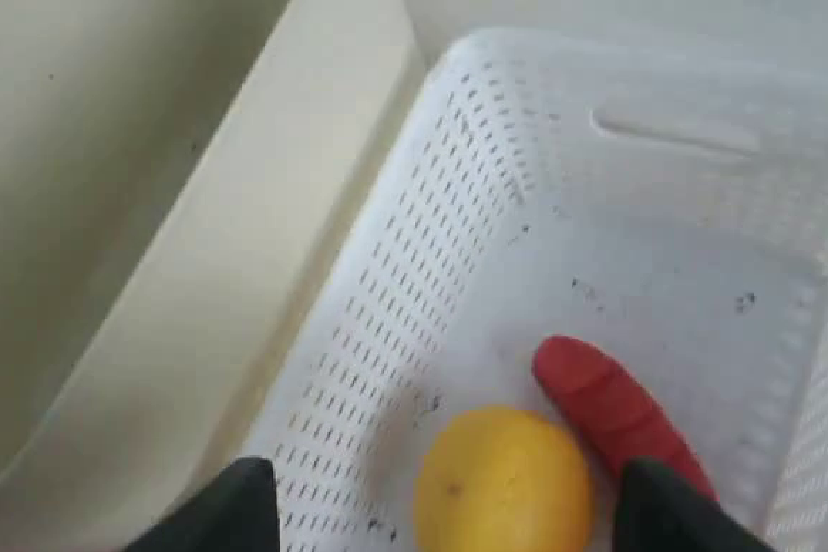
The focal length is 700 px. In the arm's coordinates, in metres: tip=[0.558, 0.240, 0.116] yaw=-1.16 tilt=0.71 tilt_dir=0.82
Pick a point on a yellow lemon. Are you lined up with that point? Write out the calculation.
Yellow lemon: pixel (501, 512)
Spot straight below the gripper: (543, 515)
Offset right in the image ≈ -0.012 m
Offset up in the image ≈ 0.001 m
Image right, in the arm's axes = (cos(yaw), sin(yaw)) = (cos(-1.16), sin(-1.16)) = (0.399, -0.917)
Image up, in the arm's axes = (-sin(yaw), cos(yaw)) = (0.917, 0.399)
Move = offset right × image right + offset up × image up = -0.012 × (0.399, -0.917) + 0.001 × (0.917, 0.399) = (-0.004, 0.011) m
Goal = tip + move = (0.558, 0.240) + (-0.004, 0.011) = (0.554, 0.251) m
Distance to move = √((-0.004)² + 0.011²) = 0.012 m
Lined up (within 0.02 m)? 0.012 < 0.02, so yes
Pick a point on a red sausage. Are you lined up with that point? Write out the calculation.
Red sausage: pixel (596, 394)
Spot straight below the gripper: (543, 515)
Offset right in the image ≈ 0.015 m
Offset up in the image ≈ 0.038 m
Image right, in the arm's axes = (cos(yaw), sin(yaw)) = (cos(-1.16), sin(-1.16)) = (0.399, -0.917)
Image up, in the arm's axes = (-sin(yaw), cos(yaw)) = (0.917, 0.399)
Move = offset right × image right + offset up × image up = 0.015 × (0.399, -0.917) + 0.038 × (0.917, 0.399) = (0.041, 0.001) m
Goal = tip + move = (0.558, 0.240) + (0.041, 0.001) = (0.599, 0.241) m
Distance to move = √(0.041² + 0.001²) = 0.041 m
Lined up (within 0.02 m)? 0.041 ≥ 0.02, so no
